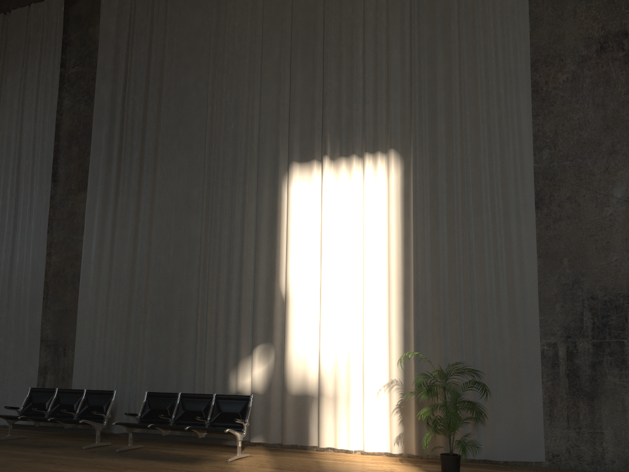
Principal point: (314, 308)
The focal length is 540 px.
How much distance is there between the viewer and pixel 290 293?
8254 millimetres

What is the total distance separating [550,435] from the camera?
691 cm

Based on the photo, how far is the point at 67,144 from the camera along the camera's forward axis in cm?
1062

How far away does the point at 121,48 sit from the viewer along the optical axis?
1014 cm

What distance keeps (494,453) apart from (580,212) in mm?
3342

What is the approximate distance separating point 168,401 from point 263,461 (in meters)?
1.87

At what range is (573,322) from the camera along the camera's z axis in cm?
697

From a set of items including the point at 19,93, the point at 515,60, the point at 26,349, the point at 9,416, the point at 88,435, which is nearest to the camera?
the point at 515,60

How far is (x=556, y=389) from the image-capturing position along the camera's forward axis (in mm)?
6946

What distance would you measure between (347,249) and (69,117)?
6.63 meters

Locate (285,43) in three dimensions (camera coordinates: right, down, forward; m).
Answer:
(-0.48, -4.35, 8.86)

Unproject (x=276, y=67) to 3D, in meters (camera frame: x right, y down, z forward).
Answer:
(-0.62, -3.98, 8.88)

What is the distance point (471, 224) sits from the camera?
293 inches

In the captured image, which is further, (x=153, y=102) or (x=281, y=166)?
(x=153, y=102)

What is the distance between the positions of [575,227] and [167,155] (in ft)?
21.8

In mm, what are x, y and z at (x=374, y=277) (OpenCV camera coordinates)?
(870, -458, 7841)

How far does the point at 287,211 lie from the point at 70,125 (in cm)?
528

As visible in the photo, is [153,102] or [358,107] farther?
[153,102]

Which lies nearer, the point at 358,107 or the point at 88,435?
the point at 358,107

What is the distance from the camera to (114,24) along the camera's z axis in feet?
33.8

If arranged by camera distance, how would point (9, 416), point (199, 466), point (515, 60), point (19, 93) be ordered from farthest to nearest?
1. point (19, 93)
2. point (9, 416)
3. point (515, 60)
4. point (199, 466)

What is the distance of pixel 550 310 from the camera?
708 centimetres

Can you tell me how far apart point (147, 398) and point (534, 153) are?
657 cm
